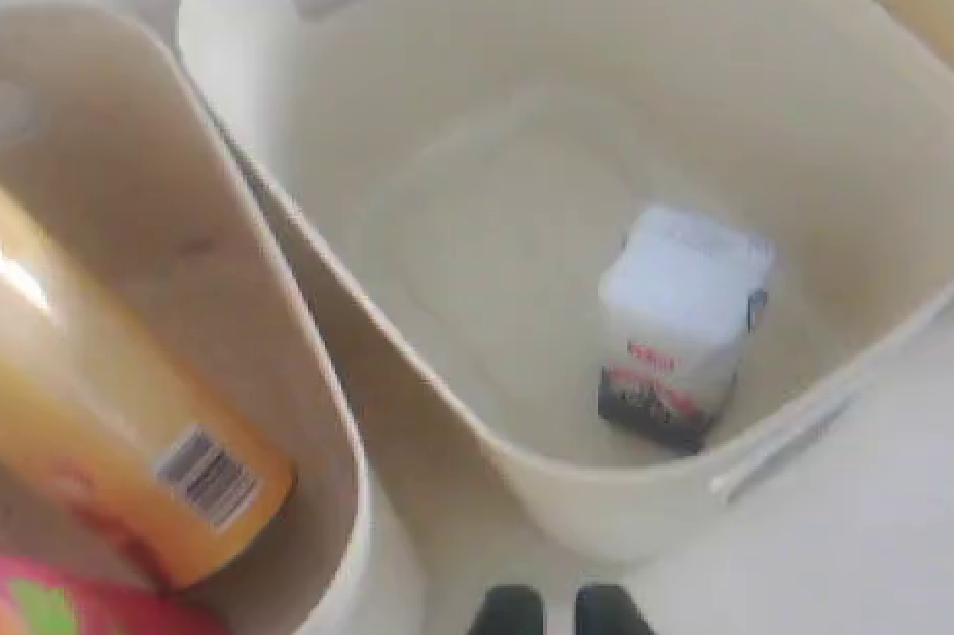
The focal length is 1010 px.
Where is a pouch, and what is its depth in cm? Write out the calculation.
Location: (679, 325)
Endpoints: (600, 299), (742, 352)
Size in pixels = sqrt((742 - 600)^2 + (352 - 299)^2) = 152 px
True size: about 5.1 cm
Distance = focal length * true size / size in pixels = 1010 * 5.1 / 152 = 33.9 cm
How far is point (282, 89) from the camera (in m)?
0.370
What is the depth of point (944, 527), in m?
0.397
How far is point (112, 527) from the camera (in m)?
0.338
